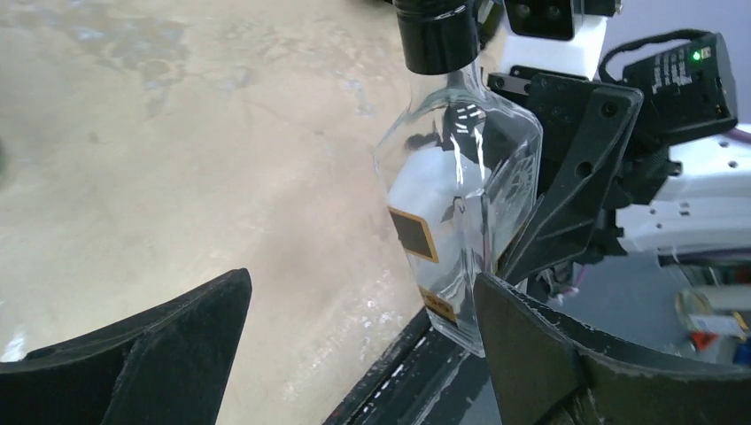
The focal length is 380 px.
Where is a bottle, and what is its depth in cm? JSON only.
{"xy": [457, 150], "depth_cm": 16.0}
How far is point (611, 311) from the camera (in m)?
0.661
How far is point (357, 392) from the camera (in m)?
0.435
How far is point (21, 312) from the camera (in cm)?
31.5
